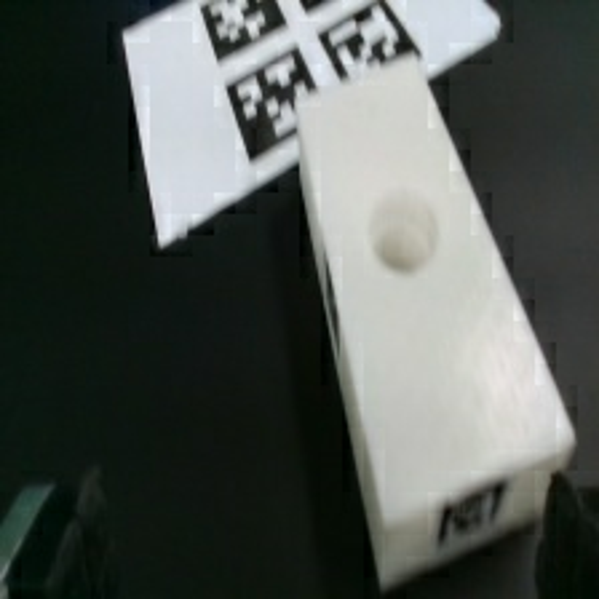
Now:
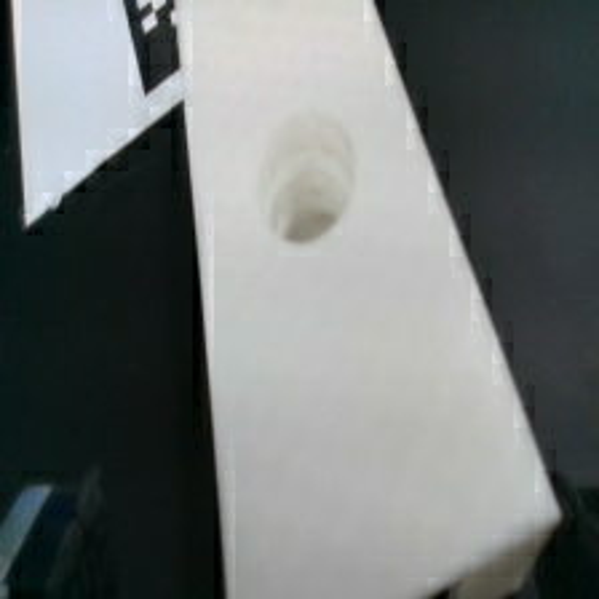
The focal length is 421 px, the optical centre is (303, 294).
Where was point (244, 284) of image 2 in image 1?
[365, 297]
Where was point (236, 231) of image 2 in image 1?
[356, 263]
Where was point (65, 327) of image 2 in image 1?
[200, 324]
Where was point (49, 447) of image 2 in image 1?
[195, 407]
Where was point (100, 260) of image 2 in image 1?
[223, 279]
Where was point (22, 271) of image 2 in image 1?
[160, 280]
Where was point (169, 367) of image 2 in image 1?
[285, 360]
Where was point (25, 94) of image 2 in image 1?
[148, 146]
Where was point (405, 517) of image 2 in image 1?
[484, 442]
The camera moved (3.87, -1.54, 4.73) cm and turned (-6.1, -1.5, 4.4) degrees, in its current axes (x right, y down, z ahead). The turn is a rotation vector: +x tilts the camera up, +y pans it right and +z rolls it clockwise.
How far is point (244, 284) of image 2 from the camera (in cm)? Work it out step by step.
Same point in image 1: (365, 297)
Lens distortion: small
With the camera's turn undone = (365, 297) rotated by (6.1, 1.5, -4.4) degrees = (375, 247)
Parallax in x = 375 − 244 = 131 px
Pixels from centre = 375 − 303 = 72 px
Depth = (focal length × move right − pixels from centre × move ahead) / parallax = (421 × 3.87 − 72 × 4.73) / 131 = (1629.27 − 340.56) / 131 = 1288.71 / 131 = 9.8 cm
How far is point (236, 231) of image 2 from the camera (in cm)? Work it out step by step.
Same point in image 1: (356, 263)
Lens distortion: small, but non-square pixels can throw off triangulation
Depth ≈ 10.4 cm
